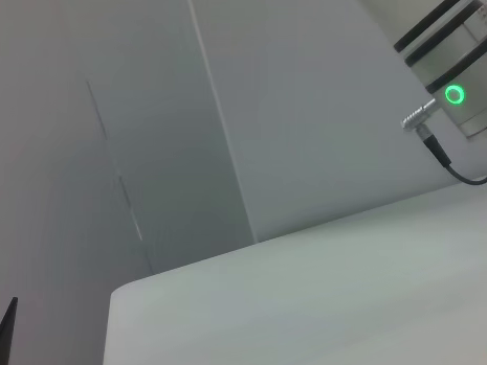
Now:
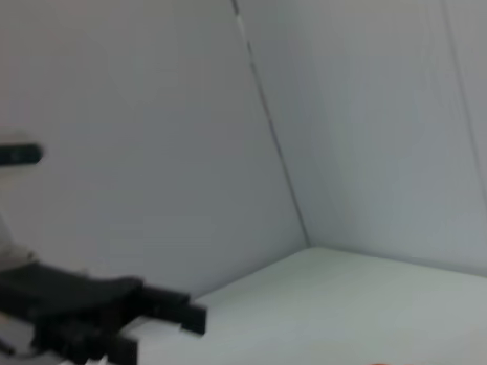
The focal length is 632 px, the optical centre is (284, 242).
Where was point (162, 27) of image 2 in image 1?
out of view
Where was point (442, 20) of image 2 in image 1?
out of view
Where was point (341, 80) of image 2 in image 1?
out of view
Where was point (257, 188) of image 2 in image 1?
hidden
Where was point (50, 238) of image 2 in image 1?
[255, 122]
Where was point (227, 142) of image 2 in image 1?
hidden
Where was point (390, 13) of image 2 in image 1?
out of view
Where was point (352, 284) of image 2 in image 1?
out of view
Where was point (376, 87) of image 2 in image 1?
out of view
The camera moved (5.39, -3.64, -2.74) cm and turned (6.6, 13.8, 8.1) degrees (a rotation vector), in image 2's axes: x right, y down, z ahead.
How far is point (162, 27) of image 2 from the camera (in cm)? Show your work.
Match in image 1: out of view, so can't triangulate
Depth: about 86.3 cm
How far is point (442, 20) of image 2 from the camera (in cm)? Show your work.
Match in image 1: out of view, so can't triangulate
Depth: about 59.9 cm
